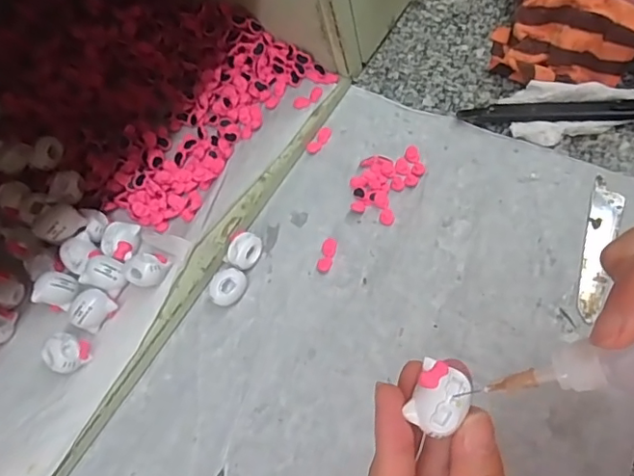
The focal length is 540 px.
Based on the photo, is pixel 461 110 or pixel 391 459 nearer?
pixel 391 459

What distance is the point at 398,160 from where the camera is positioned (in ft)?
1.284

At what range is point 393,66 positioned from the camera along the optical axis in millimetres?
435

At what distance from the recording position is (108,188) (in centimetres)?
40.2

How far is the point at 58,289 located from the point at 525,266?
30.0 centimetres

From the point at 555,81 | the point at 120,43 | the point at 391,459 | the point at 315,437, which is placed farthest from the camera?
the point at 120,43

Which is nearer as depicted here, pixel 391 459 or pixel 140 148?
pixel 391 459

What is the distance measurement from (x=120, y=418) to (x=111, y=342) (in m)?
0.048

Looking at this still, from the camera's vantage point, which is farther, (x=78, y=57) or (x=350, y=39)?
(x=78, y=57)

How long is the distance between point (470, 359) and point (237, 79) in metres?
0.266

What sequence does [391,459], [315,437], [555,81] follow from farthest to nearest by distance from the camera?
1. [555,81]
2. [315,437]
3. [391,459]

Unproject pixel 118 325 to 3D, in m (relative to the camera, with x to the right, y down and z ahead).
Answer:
(-0.125, 0.056, 0.365)

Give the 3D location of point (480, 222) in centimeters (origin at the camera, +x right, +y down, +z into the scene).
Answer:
(11.2, -1.1, 36.0)

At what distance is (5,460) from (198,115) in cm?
25.6

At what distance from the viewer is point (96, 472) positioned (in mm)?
344

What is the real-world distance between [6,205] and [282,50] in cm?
22.6

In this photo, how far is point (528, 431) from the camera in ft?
0.980

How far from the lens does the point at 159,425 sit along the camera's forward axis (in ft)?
1.141

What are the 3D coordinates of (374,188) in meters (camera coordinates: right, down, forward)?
(0.041, -0.035, 0.381)

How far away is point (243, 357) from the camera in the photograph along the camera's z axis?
354mm

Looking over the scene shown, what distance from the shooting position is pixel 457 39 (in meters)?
0.435

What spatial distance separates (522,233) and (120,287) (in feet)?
0.871

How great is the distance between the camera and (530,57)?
39.3cm
